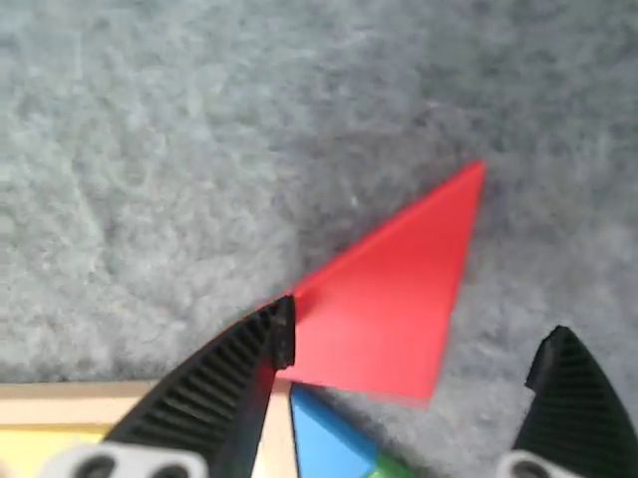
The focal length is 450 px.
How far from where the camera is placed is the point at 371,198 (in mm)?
126

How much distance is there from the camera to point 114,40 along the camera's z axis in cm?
12.3

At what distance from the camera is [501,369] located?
5.37 inches

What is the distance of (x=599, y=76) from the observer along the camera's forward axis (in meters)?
0.111

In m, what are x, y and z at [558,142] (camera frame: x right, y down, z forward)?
(0.063, -0.023, 0.116)

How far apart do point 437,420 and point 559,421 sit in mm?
66

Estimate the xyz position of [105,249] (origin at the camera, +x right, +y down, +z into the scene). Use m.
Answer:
(-0.065, 0.005, 0.141)

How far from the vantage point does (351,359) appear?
0.432 ft

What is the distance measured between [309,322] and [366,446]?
4.7 centimetres

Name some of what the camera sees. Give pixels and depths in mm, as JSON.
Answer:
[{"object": "red triangle", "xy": [389, 289], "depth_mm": 124}]

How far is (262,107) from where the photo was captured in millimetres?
123

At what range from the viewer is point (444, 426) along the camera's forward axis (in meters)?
0.144

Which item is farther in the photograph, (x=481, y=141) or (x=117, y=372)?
(x=117, y=372)

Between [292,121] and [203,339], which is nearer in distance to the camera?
[292,121]

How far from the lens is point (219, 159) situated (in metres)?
0.128

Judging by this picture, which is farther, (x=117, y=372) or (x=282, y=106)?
(x=117, y=372)

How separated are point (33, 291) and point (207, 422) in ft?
0.324

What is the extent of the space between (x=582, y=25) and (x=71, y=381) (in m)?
0.186
